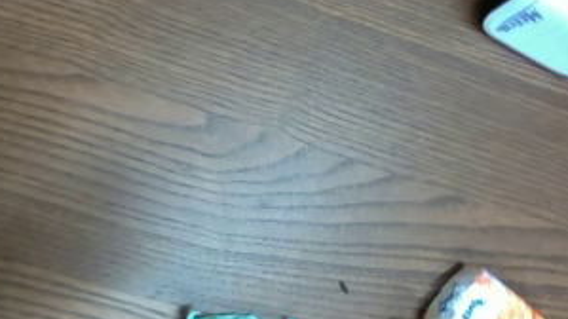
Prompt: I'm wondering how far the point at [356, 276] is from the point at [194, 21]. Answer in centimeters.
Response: 19.7 centimeters

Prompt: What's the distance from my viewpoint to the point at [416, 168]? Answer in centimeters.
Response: 43.6 centimeters

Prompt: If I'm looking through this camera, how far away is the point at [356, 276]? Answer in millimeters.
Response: 417 millimeters

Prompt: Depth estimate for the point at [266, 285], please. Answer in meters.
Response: 0.399 meters

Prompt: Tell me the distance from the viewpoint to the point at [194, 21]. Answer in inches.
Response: 15.6 inches

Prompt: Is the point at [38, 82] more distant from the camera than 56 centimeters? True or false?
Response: false

